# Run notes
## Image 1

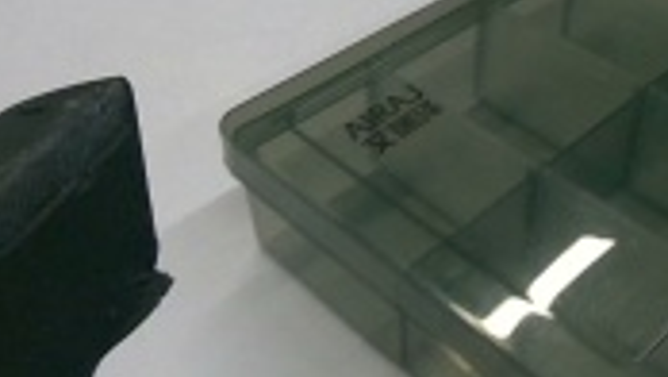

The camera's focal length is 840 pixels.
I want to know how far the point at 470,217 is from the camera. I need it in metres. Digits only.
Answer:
0.193
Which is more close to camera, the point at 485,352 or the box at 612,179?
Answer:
point at 485,352
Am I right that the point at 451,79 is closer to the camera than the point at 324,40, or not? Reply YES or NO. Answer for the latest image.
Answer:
YES.
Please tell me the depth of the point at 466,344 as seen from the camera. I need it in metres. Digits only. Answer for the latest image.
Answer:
0.174
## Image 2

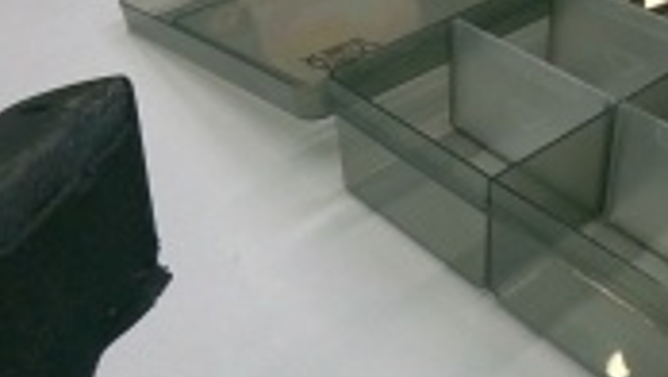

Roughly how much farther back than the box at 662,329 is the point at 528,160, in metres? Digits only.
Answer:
0.038
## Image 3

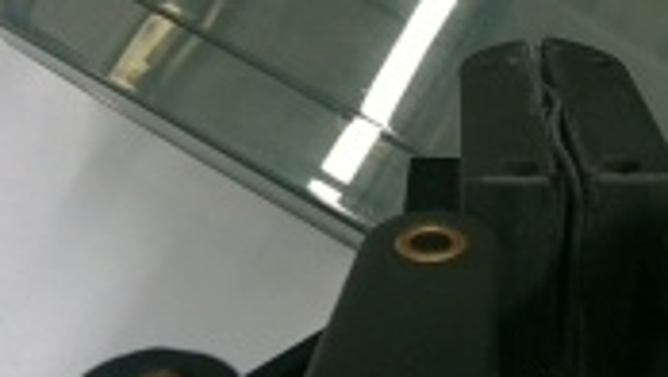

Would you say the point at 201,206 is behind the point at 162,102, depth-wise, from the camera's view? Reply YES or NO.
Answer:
YES.
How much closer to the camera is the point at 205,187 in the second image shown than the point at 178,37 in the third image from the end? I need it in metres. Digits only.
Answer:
0.064
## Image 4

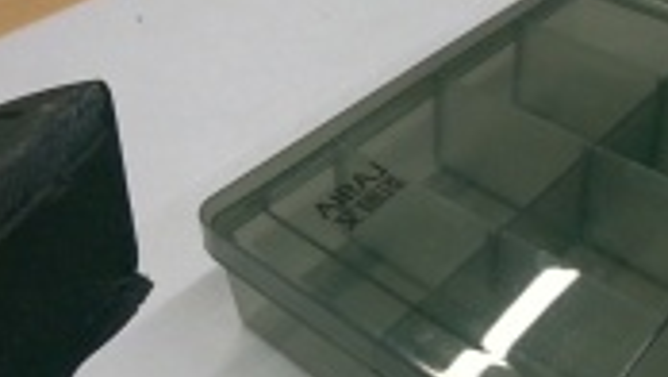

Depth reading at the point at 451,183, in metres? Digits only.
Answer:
0.302
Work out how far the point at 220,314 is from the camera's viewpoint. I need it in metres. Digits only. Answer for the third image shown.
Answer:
0.169
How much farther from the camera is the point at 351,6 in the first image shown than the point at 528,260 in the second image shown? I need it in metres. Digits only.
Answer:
0.147
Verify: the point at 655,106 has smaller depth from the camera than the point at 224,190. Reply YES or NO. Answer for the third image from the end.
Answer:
YES.
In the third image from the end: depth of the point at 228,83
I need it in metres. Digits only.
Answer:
0.312
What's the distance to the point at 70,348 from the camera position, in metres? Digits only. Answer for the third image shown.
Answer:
0.169
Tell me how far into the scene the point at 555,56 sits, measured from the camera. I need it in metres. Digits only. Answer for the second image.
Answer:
0.289
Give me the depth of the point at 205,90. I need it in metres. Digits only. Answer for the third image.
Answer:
0.133
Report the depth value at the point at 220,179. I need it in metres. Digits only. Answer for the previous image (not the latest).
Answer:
0.174
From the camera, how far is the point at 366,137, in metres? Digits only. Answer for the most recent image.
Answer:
0.271
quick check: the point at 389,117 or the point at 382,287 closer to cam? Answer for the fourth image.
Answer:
point at 382,287
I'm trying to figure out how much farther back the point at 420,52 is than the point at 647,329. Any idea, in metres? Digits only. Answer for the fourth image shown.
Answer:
0.186
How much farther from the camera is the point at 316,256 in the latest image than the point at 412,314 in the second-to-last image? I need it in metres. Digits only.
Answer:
0.156
